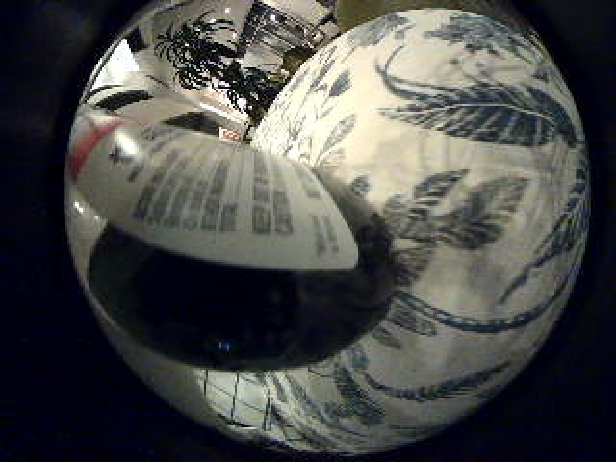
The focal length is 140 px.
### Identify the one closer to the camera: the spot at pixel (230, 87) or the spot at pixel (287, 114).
The spot at pixel (287, 114).

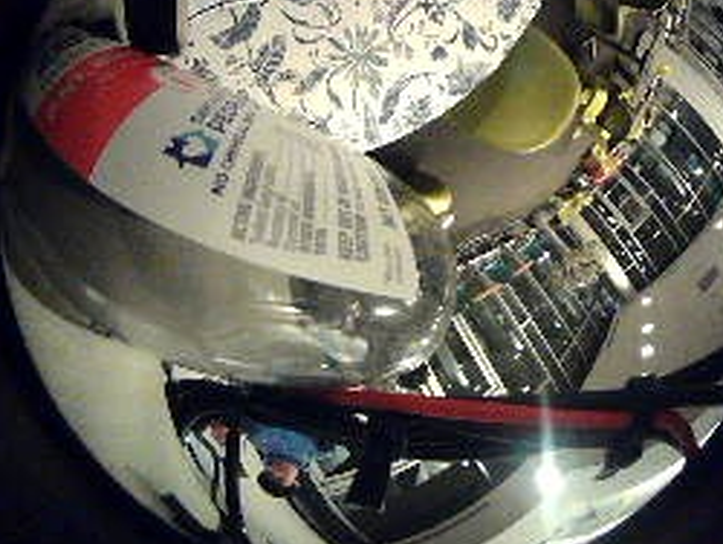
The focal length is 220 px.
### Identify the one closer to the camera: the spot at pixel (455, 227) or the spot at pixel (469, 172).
The spot at pixel (469, 172).

